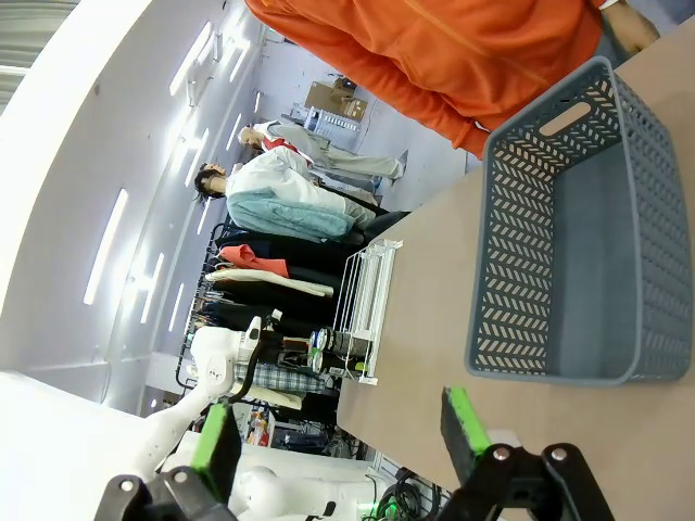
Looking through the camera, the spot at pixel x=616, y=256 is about 43.5 centimeters away.
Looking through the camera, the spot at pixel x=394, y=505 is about 88.5 centimeters away.
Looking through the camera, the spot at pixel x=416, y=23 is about 54.6 centimeters away.
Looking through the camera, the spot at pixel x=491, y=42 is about 53.1 centimeters away.
